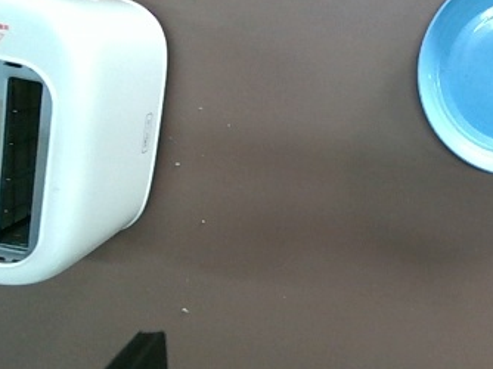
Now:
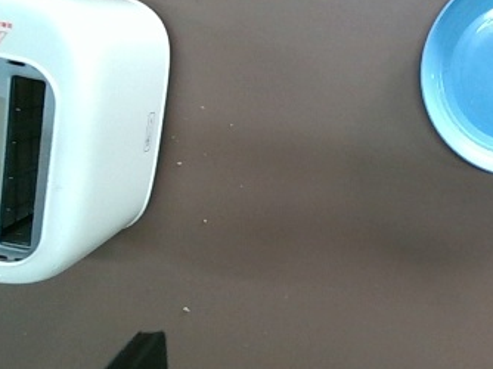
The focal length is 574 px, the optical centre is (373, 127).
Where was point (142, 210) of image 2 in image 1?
[140, 211]
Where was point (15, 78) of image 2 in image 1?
[12, 80]
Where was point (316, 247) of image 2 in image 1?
[314, 247]
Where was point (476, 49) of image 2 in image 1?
[473, 48]
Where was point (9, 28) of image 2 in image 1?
[6, 30]
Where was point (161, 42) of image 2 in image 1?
[158, 43]
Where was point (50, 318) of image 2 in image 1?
[49, 319]
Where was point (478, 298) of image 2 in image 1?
[477, 298]
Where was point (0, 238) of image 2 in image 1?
out of view
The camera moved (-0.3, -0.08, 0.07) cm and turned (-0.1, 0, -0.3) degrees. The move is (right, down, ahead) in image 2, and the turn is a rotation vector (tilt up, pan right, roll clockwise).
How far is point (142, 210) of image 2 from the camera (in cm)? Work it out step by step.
Match in image 1: (140, 211)
Lens distortion: small
Without the rotation = (140, 211) rotated by (0.1, 0, 0.3) degrees = (140, 209)
Shift in x = 140 - 142 = -2 px, too small to triangulate
Depth by eye ≈ 56.4 cm
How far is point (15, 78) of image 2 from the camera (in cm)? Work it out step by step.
Match in image 1: (12, 80)
Lens distortion: small
Without the rotation = (12, 80) rotated by (0.1, 0, 0.3) degrees = (12, 77)
Shift in x = 12 - 15 = -3 px, too small to triangulate
Depth by eye ≈ 40.6 cm
